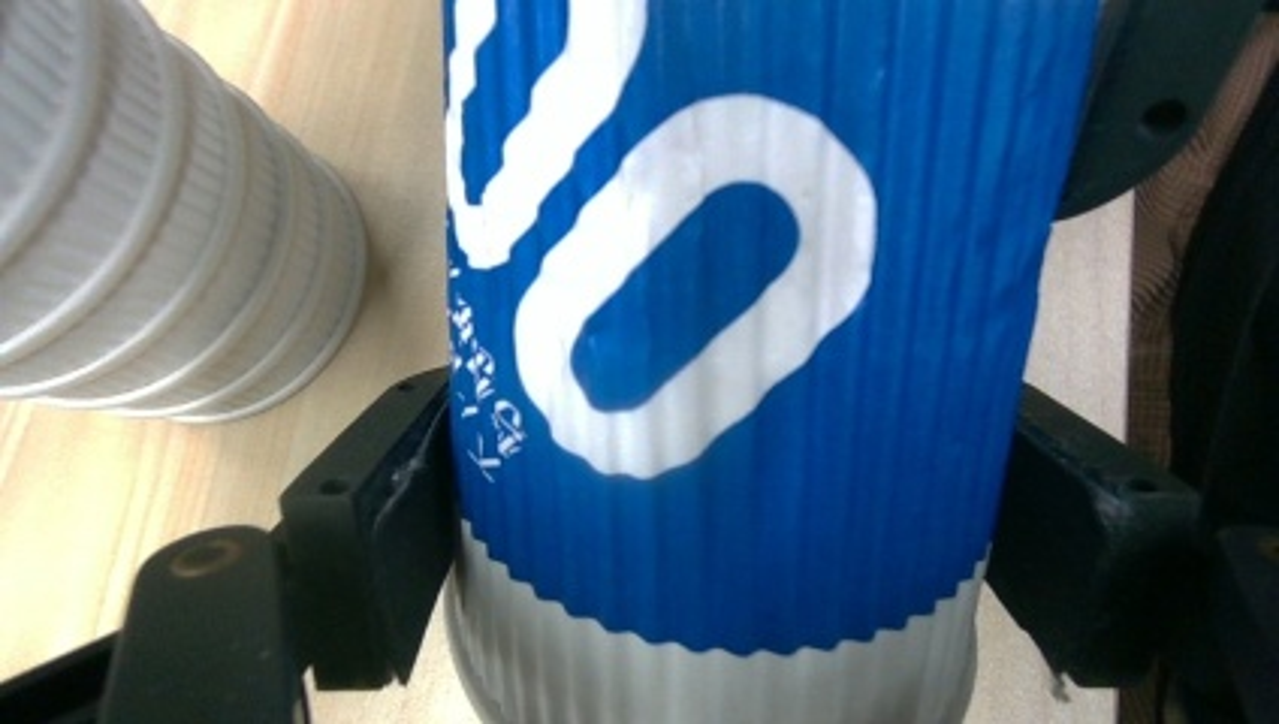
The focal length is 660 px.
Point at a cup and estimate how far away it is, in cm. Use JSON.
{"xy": [758, 173], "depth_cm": 4.0}
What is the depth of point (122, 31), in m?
0.10
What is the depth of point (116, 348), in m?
0.11
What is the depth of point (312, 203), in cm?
14.9
